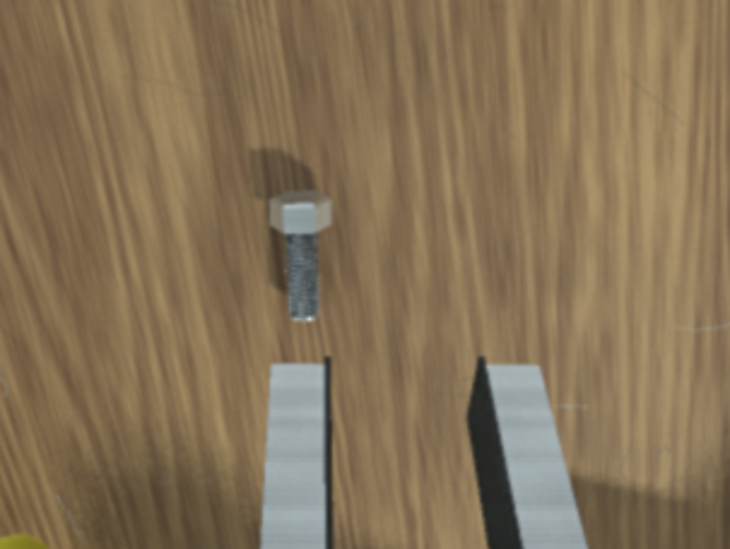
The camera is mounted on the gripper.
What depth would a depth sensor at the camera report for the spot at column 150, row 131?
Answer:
about 14.4 centimetres
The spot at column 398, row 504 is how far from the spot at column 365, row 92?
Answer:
about 8.6 centimetres
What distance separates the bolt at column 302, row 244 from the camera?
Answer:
about 14.5 centimetres
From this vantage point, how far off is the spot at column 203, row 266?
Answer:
about 15.4 centimetres
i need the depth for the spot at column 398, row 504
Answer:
about 17.4 centimetres
